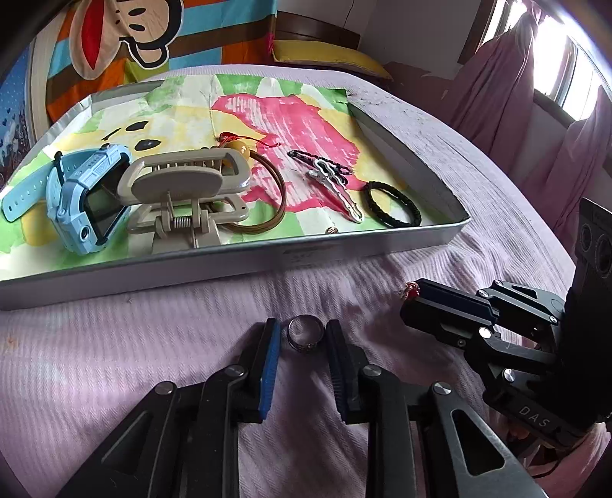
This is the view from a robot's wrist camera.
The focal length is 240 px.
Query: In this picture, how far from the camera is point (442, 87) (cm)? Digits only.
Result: 76.0
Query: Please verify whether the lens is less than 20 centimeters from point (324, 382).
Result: yes
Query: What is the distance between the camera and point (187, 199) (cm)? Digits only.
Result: 7.9
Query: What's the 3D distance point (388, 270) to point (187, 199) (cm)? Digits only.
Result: 12.1
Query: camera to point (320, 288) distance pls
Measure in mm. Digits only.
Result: 125
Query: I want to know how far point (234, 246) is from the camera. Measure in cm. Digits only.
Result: 7.7
